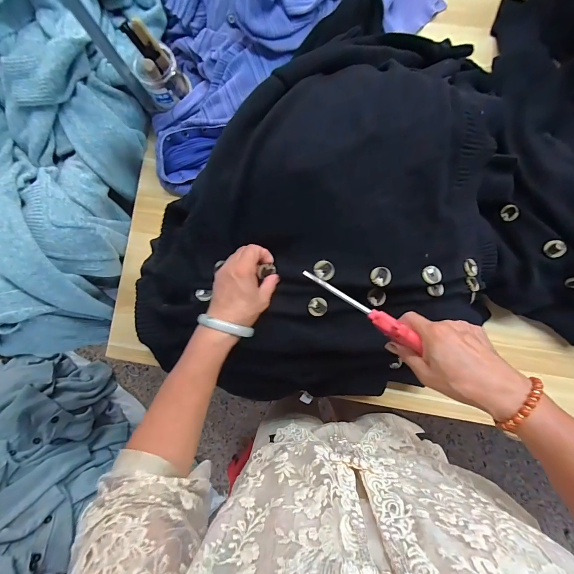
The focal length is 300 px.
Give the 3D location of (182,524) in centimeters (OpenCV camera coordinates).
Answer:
(-9.5, 21.6, 27.3)

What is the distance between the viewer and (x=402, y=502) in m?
0.240

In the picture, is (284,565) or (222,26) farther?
(222,26)

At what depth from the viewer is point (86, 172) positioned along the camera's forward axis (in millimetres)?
548

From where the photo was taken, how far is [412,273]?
16.67 inches

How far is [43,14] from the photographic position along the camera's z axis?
0.496m

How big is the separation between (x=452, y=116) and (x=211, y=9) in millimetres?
462

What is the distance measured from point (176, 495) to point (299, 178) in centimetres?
37.6

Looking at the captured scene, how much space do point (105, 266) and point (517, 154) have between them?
0.762 meters

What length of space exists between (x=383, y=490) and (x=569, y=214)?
1.588 feet

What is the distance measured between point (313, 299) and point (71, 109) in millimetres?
543

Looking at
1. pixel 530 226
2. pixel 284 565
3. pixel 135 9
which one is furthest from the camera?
pixel 135 9

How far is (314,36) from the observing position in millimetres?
504

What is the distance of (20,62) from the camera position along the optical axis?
495mm

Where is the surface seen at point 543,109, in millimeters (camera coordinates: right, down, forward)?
(454, -313, 530)

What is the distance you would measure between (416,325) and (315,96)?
1.016ft

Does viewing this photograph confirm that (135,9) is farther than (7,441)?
No

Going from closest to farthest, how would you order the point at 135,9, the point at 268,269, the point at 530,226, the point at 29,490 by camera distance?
the point at 268,269 < the point at 530,226 < the point at 135,9 < the point at 29,490

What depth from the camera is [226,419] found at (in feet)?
4.157

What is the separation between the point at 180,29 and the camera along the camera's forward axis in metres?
0.560

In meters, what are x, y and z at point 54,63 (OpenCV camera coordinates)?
(-0.369, -0.355, 0.476)

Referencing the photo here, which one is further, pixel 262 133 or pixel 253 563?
pixel 262 133

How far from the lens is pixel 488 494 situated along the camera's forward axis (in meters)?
0.342
